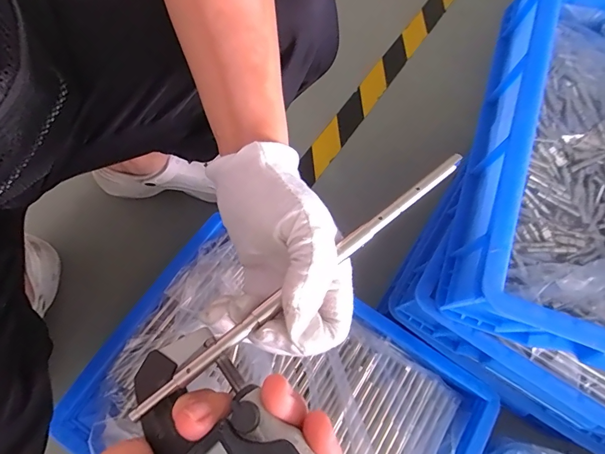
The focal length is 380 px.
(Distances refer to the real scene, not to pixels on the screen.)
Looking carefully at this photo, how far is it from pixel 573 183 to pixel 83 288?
27.43 inches

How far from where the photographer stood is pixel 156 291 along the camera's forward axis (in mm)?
456

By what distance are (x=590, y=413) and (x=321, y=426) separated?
319mm

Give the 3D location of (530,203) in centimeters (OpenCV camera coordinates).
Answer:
(21.9, -2.2, 37.0)

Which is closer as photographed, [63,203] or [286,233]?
[286,233]

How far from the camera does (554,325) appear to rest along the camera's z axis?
0.258 meters

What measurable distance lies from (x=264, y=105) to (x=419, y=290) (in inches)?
9.86

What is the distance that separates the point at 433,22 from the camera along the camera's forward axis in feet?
2.496

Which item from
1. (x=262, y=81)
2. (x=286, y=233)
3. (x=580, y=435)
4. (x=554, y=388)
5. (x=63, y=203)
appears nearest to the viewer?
(x=286, y=233)

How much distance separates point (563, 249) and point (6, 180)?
0.468 meters

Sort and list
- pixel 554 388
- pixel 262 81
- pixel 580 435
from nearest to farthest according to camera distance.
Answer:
pixel 262 81, pixel 554 388, pixel 580 435

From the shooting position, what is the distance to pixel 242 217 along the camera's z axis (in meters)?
0.208

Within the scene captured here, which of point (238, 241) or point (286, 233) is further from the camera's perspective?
point (238, 241)

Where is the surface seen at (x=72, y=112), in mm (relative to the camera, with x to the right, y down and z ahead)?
(-203, -101, 338)

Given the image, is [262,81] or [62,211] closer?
[262,81]

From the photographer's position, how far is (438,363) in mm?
449

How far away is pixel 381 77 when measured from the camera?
27.22 inches

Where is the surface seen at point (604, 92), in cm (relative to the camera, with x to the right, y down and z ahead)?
(31.7, -14.1, 40.4)

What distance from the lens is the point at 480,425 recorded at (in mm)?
429

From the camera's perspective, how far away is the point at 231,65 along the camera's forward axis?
22.4 centimetres

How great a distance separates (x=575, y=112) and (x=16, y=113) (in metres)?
0.505

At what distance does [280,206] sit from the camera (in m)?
0.189

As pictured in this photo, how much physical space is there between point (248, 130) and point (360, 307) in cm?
30.7
